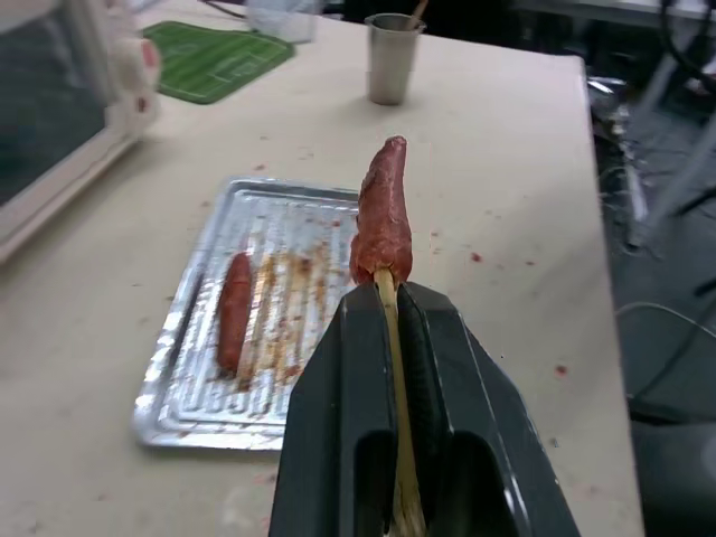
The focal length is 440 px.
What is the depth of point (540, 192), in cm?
40.0
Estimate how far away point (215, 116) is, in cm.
47.1
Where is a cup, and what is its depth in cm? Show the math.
Pixel: (392, 58)
Endpoints: (368, 60), (414, 59)
Span in pixels = √((414 − 368)² + (60 − 59)²) = 46 px
Actual span ≈ 5.1 cm
Depth = focal length × actual span ÷ span in pixels = 440 × 5.1 ÷ 46 = 48.8 cm
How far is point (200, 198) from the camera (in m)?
0.36
